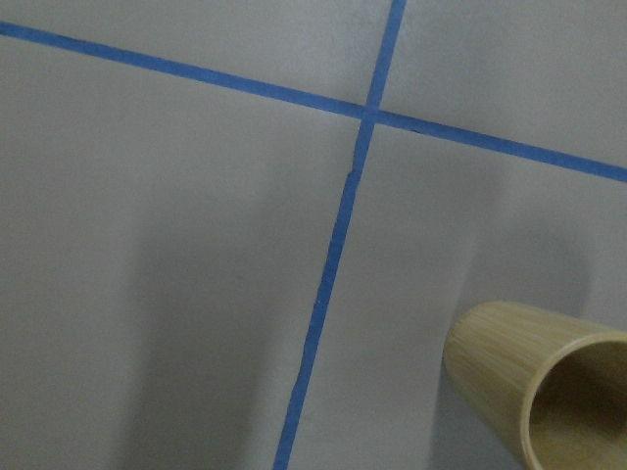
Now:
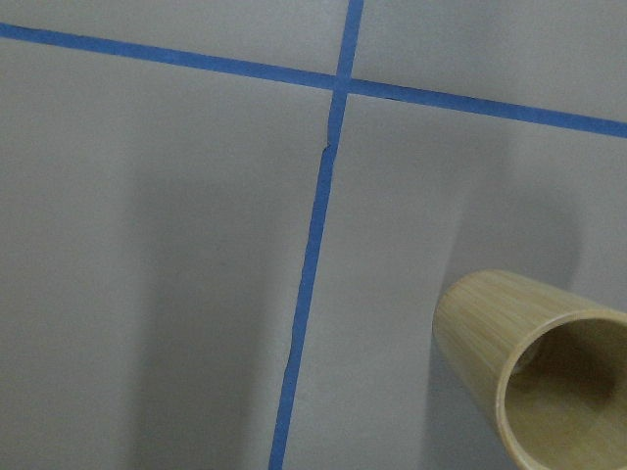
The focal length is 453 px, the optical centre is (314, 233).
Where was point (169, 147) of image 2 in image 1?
[200, 160]
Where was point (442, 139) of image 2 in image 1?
[461, 173]
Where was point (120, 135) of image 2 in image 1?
[154, 146]
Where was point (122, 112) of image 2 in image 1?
[158, 124]
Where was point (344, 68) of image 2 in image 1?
[373, 99]
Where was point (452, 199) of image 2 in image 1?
[467, 230]
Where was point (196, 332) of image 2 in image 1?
[208, 343]
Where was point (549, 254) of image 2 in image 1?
[558, 290]
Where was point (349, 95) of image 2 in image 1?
[376, 125]
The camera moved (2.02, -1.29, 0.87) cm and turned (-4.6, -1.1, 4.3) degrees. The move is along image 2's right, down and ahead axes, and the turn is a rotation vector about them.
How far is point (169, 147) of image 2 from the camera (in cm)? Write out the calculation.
Same point in image 1: (200, 160)
Lens distortion: small
With the camera's turn undone = (200, 160) rotated by (4.6, 1.1, -4.3) degrees = (201, 131)
Parallax in x = 201 − 169 = 32 px
Pixels from centre = 201 − 314 = -113 px
Depth = (focal length × move right − pixels from centre × move ahead) ÷ parallax = (453 × 2.02 − (-113) × 0.87) ÷ 32 = (915.06 − (-98.31)) ÷ 32 = 1013.37 ÷ 32 = 31.7 cm
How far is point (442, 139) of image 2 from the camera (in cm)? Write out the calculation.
Same point in image 1: (461, 173)
Lens distortion: small
With the camera's turn undone = (461, 173) rotated by (4.6, 1.1, -4.3) degrees = (467, 124)
Parallax in x = 467 − 442 = 25 px
Pixels from centre = 467 − 314 = 153 px
Depth = (focal length × move right − pixels from centre × move ahead) ÷ parallax = (453 × 2.02 − 153 × 0.87) ÷ 25 = (915.06 − 133.11) ÷ 25 = 781.95 ÷ 25 = 31.3 cm
